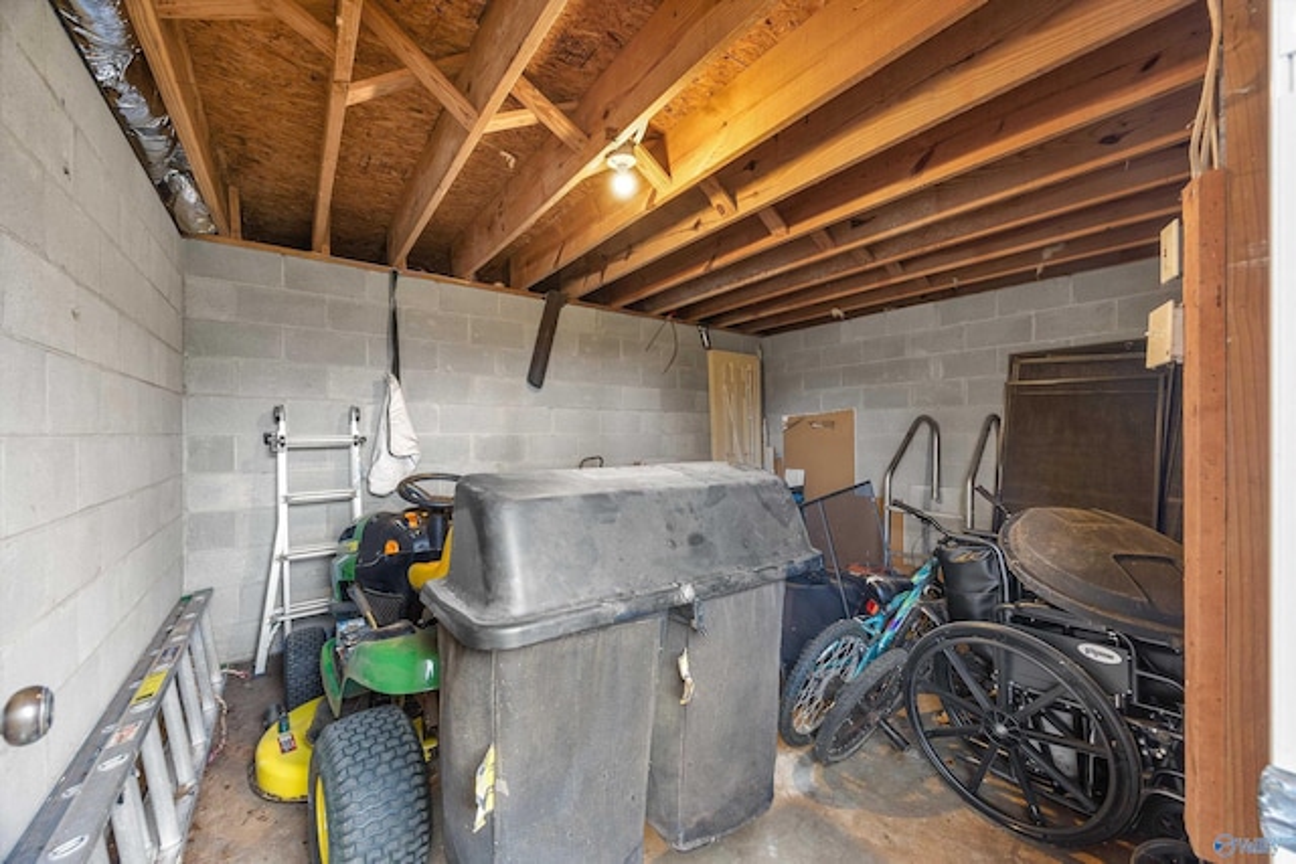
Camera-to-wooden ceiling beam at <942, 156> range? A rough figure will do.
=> ~7 feet
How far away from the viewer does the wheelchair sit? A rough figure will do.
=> ~6 feet
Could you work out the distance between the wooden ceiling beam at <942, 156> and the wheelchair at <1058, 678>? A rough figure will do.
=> ~6 feet
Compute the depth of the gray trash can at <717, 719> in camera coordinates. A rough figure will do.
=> ~5 feet
